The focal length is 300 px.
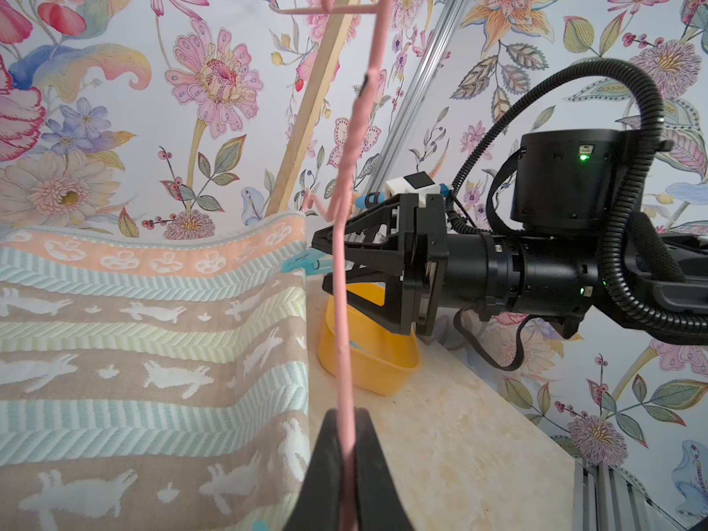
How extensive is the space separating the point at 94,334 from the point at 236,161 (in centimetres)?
41.2

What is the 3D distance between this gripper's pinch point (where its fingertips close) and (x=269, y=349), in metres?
0.130

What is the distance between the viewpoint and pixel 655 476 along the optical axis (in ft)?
1.826

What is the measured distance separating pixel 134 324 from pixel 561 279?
327mm

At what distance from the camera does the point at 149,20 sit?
38.0 cm

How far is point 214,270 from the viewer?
12.14 inches

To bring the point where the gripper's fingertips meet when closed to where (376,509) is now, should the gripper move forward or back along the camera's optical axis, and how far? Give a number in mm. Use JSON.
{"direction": "back", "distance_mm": 35}

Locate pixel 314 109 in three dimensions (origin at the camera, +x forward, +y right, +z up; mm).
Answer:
(354, -47, 177)

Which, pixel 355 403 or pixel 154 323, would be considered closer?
pixel 154 323

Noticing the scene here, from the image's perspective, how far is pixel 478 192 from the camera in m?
0.724

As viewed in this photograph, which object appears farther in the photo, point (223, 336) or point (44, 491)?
point (223, 336)

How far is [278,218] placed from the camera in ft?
1.048

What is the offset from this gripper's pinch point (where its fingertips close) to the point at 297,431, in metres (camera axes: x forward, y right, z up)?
(0.065, -0.029, -0.035)

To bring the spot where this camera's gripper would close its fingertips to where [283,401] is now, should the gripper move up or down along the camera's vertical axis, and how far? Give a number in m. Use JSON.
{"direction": "down", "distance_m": 0.026}

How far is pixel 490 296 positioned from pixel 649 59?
66.1 centimetres

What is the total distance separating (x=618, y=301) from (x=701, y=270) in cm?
5.9

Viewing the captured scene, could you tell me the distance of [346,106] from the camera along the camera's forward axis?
0.680 m

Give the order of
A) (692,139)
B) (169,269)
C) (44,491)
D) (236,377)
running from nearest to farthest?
1. (44,491)
2. (236,377)
3. (169,269)
4. (692,139)

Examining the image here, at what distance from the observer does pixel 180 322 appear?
261mm

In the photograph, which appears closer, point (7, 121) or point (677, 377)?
point (7, 121)

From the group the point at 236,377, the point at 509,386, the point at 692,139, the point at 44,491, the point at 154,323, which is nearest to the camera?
the point at 44,491

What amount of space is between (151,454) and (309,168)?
60.8cm

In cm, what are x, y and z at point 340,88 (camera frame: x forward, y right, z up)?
(64.6, -3.0, 36.5)

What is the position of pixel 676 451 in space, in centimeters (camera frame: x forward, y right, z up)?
(54.0, 56.8, -30.5)

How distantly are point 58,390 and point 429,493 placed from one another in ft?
1.224

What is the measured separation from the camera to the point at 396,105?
79.2 centimetres

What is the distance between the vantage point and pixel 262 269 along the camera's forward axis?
0.286 m
